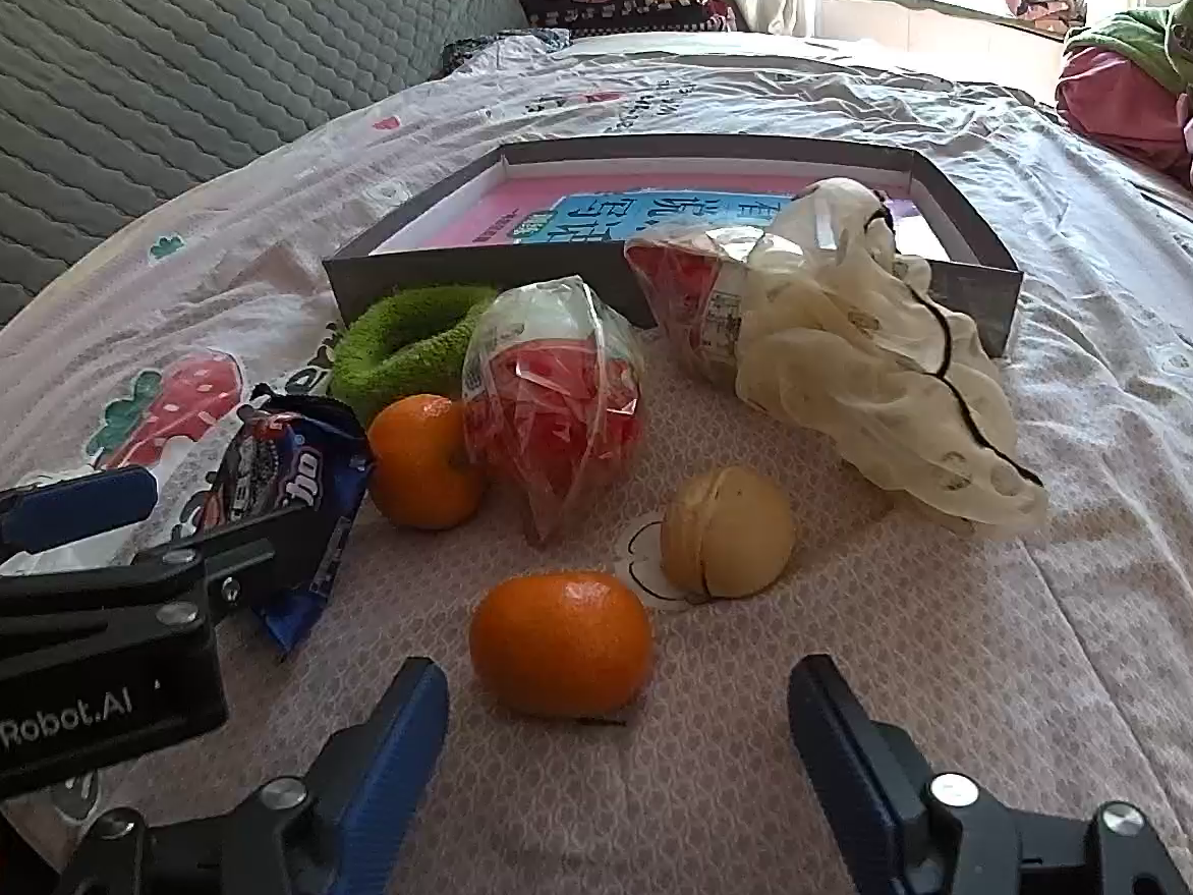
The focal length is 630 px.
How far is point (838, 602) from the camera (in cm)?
14.3
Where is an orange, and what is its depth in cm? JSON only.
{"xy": [556, 644], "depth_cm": 11.9}
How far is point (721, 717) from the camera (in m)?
0.126
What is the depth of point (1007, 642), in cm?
12.8
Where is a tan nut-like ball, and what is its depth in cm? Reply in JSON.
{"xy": [726, 528], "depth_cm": 14.1}
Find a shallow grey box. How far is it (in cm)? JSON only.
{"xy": [980, 280], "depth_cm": 19.5}
